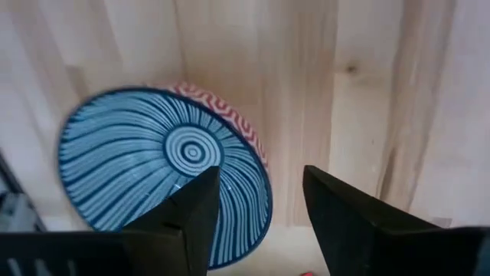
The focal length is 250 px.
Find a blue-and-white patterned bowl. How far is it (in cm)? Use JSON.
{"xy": [153, 176], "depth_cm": 16.9}
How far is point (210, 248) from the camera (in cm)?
8.8
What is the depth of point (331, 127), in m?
0.16
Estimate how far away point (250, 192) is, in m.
0.13
